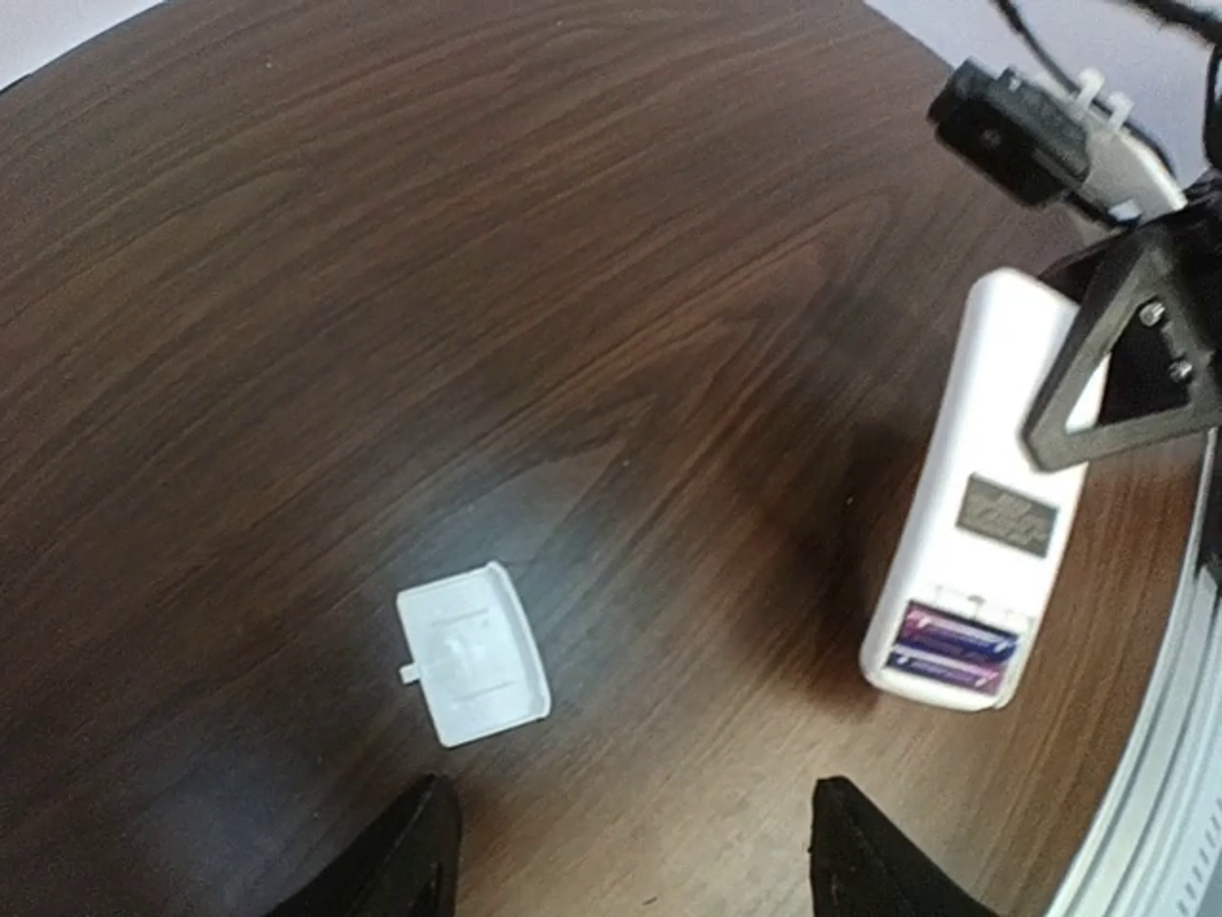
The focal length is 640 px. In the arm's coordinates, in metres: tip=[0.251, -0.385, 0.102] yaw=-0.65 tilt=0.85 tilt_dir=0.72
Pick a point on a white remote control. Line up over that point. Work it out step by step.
White remote control: pixel (986, 530)
Where the gripper would land: (563, 775)
Gap right in the picture ≈ 0.109 m
Gap up in the picture ≈ 0.064 m
Picture right, in the arm's axes = (cos(yaw), sin(yaw)) = (cos(-0.65), sin(-0.65)) = (0.796, -0.605)
Picture up, in the arm's axes = (-sin(yaw), cos(yaw)) = (0.605, 0.796)
Move = gap right * picture right + gap up * picture up = 0.109 * (0.796, -0.605) + 0.064 * (0.605, 0.796) = (0.125, -0.015) m
Target = tip + move = (0.251, -0.385) + (0.125, -0.015) = (0.376, -0.400) m
Length of the move = sqrt(0.125^2 + (-0.015)^2) = 0.126 m
Already lined up (within 0.02 m)? 0.126 >= 0.02, so no
